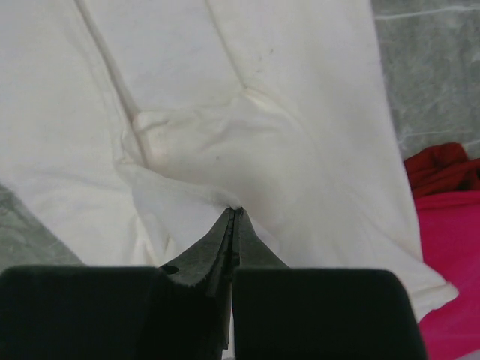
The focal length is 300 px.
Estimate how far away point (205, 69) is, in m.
0.19
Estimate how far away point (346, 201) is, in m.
0.23
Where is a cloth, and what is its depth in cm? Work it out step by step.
Pixel: (442, 169)
Edges: (440, 146), (446, 191)
Size in pixels = √((446 − 440)² + (191 − 146)²) = 45 px
Physical size ≈ 4.0 cm
Depth = focal length × physical size / size in pixels = 300 × 4.0 / 45 = 26.7 cm
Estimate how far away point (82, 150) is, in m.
0.20
